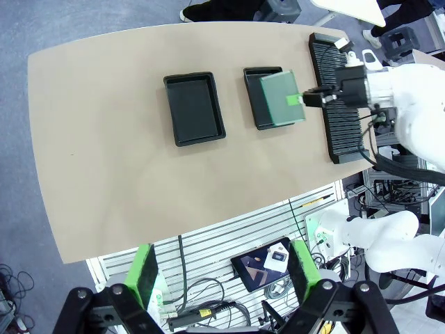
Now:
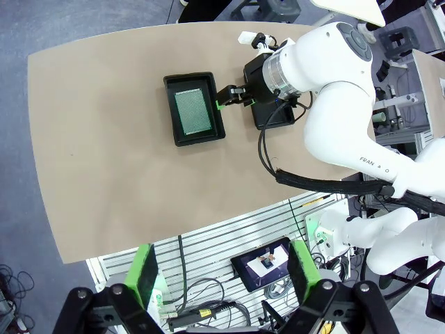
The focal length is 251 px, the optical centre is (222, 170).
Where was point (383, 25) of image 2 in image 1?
[384, 26]
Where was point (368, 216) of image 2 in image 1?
[368, 216]
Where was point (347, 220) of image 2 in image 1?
[347, 220]
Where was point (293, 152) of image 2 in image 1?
[293, 152]
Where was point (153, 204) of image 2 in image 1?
[153, 204]
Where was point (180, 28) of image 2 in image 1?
[181, 28]
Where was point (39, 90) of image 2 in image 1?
[39, 89]
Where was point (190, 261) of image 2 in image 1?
[190, 261]
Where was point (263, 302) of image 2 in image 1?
[263, 302]
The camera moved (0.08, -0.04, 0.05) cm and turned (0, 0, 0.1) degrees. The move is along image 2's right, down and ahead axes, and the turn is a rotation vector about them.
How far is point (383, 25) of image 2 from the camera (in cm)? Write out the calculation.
Match in image 1: (384, 26)
Lens distortion: too large to triangulate
Depth by eye ≈ 101.8 cm
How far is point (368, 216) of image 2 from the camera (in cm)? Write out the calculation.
Match in image 1: (368, 216)
Lens distortion: too large to triangulate
Depth by eye ≈ 207.6 cm
